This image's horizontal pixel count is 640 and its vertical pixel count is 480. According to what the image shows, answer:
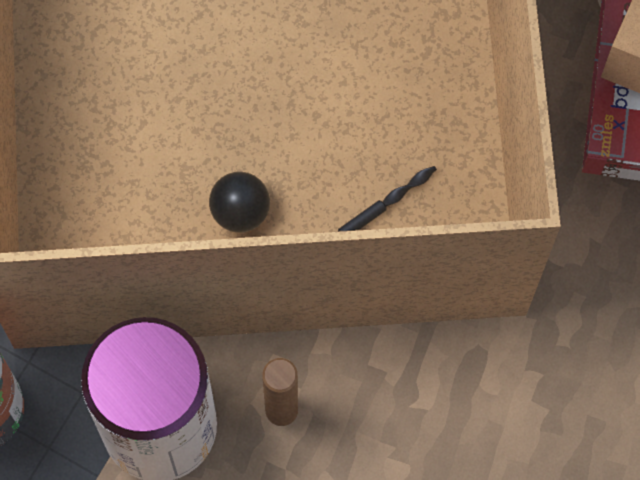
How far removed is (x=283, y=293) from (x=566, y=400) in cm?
18.7

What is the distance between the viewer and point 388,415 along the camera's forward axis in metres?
1.186

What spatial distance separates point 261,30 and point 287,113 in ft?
0.186

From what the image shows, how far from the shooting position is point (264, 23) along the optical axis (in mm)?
1256

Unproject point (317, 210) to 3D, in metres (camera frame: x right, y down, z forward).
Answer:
(-0.001, -0.018, 1.220)

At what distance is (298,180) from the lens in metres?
1.225

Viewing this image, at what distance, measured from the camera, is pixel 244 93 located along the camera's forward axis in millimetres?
1242

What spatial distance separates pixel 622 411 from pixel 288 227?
22.3 centimetres

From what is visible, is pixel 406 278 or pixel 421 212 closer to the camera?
pixel 406 278

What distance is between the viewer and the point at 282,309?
1155 millimetres

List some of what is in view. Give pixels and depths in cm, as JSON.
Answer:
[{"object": "cylinder", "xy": [280, 391], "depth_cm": 110.1}]

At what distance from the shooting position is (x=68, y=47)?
125.0 centimetres

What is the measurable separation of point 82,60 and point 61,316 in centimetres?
18.7

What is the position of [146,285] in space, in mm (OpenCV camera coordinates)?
(-92, 24, 1091)

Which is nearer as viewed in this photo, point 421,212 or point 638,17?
point 638,17

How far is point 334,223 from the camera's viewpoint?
1.217 meters

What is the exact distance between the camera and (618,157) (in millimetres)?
1171
